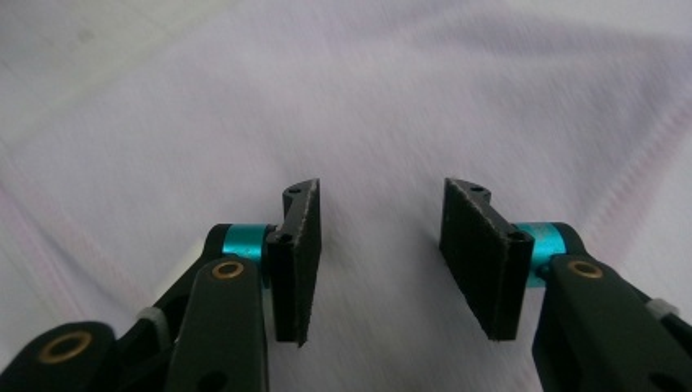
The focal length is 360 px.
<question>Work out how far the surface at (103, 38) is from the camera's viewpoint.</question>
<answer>around 193 mm</answer>
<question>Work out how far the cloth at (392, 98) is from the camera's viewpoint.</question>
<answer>around 166 mm</answer>
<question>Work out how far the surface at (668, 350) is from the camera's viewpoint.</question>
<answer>around 48 mm</answer>
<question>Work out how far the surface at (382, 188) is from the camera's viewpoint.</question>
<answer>around 144 mm</answer>
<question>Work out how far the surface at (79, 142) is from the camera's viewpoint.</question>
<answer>around 159 mm</answer>
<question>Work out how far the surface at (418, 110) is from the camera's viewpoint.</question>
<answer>around 162 mm</answer>
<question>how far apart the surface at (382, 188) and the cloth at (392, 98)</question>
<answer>around 48 mm</answer>
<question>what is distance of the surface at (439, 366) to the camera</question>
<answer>around 113 mm</answer>
